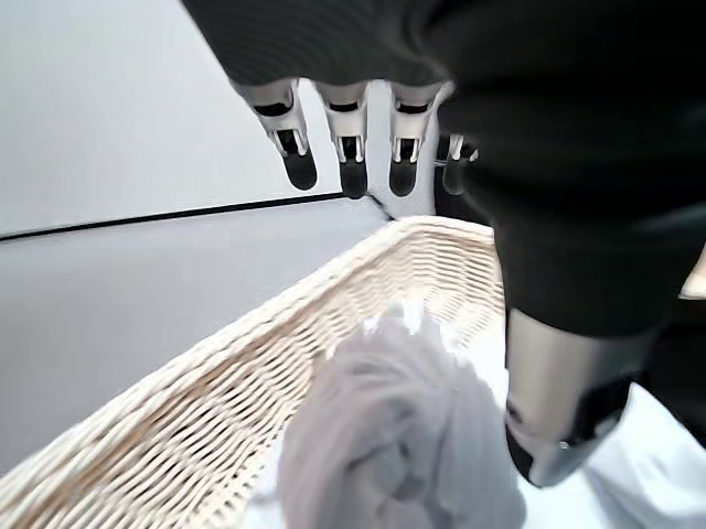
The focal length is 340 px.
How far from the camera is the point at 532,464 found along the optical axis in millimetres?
93

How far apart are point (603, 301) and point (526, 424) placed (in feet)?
0.130

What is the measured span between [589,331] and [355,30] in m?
0.070

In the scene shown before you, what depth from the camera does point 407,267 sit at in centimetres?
29.1

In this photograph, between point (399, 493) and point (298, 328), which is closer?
point (399, 493)

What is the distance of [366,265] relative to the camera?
257 mm

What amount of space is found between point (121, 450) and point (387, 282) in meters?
0.192

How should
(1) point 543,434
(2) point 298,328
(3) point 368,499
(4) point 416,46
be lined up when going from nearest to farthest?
(4) point 416,46
(1) point 543,434
(3) point 368,499
(2) point 298,328

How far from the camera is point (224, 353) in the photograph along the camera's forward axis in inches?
6.97

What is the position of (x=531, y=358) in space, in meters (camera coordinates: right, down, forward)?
(0.037, 0.016, 0.076)

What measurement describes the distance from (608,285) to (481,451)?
9.9 cm

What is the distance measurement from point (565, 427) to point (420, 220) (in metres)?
0.229

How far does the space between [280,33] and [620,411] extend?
0.106m

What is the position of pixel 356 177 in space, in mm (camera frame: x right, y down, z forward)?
(-1, -49, 161)

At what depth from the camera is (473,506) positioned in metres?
0.132

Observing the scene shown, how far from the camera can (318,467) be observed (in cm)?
12.3

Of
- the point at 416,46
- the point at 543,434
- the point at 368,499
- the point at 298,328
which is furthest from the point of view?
the point at 298,328

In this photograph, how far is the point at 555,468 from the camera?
90mm

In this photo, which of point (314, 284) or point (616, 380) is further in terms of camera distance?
point (314, 284)

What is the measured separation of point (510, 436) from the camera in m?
0.095

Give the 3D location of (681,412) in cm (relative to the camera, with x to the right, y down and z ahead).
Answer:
(17.5, 7.0, 18.9)

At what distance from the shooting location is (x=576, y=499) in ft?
0.551

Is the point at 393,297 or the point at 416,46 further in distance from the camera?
the point at 393,297
